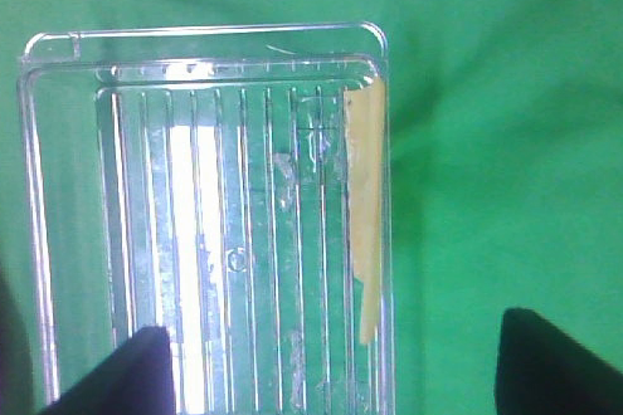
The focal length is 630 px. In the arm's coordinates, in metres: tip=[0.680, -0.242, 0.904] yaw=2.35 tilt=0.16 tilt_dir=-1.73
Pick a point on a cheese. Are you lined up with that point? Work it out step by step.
Cheese: at (364, 210)
Where the gripper would land: (348, 185)
Error right in the picture ≈ 0.006 m
Error up in the picture ≈ -0.009 m
Picture right, in the arm's axes = (cos(yaw), sin(yaw)) = (cos(2.35), sin(2.35)) = (-0.703, 0.711)
Picture up, in the arm's axes = (-sin(yaw), cos(yaw)) = (-0.711, -0.703)
Move = error right × picture right + error up × picture up = 0.006 × (-0.703, 0.711) + (-0.009) × (-0.711, -0.703) = (0.002, 0.011) m
Goal = tip + move = (0.680, -0.242) + (0.002, 0.011) = (0.682, -0.231) m
Length of the move = √(0.002² + 0.011²) = 0.011 m
Lined up (within 0.02 m)? 0.011 < 0.02, so yes
